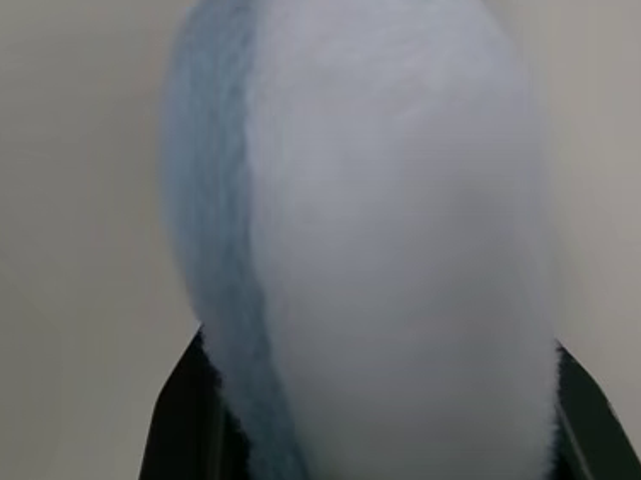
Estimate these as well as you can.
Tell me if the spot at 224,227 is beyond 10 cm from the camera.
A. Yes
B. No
B.
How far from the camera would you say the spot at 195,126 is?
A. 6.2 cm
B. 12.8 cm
A.
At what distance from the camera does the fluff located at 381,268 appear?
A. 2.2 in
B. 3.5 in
A.
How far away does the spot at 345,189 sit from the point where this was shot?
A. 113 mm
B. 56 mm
B.
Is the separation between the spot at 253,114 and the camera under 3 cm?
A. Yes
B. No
B.
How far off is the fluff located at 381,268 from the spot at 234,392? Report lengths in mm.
18 mm.
